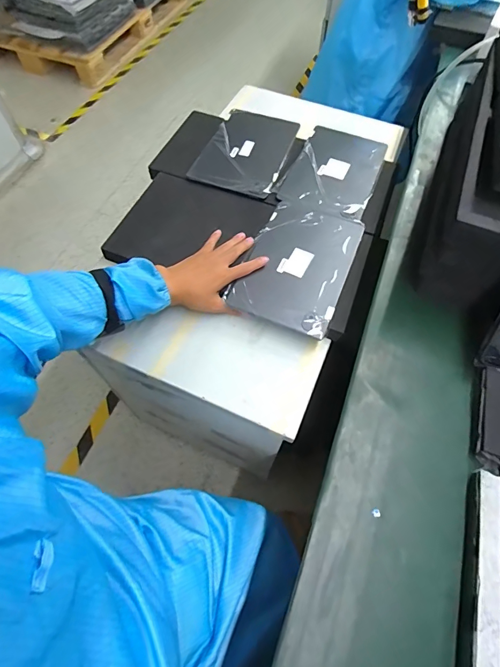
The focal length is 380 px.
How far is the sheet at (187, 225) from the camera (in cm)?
69.1
